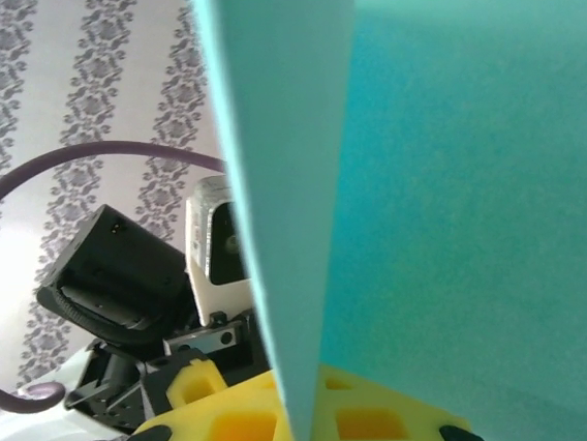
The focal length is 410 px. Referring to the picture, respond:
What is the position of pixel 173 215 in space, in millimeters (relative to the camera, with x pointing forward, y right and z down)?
(740, -217, -8)

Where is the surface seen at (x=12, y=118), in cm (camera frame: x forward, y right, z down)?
(68.9, -46.8, -17.0)

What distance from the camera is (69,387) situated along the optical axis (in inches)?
11.03

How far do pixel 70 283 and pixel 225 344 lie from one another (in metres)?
0.085

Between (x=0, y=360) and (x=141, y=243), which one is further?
(x=0, y=360)

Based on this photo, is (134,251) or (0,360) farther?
(0,360)

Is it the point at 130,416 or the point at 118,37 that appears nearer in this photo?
the point at 130,416

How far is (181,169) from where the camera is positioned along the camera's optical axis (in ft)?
2.405

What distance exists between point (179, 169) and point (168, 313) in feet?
1.771

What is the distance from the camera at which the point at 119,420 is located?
26.6 cm

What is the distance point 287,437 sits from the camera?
0.197 ft

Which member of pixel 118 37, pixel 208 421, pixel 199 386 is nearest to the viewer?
pixel 208 421

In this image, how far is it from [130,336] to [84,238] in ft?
0.198

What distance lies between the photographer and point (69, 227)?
72.2cm

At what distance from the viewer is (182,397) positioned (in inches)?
6.03

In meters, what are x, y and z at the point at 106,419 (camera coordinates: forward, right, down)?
(0.269, -0.124, 0.132)

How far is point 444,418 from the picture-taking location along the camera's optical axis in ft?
0.210

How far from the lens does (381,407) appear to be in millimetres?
69

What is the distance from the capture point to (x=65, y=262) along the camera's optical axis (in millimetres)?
203

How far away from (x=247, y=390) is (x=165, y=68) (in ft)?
2.391

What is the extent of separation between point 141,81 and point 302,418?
74.5cm

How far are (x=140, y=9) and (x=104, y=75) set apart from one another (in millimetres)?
124

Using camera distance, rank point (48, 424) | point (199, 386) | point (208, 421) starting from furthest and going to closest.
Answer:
point (48, 424)
point (199, 386)
point (208, 421)
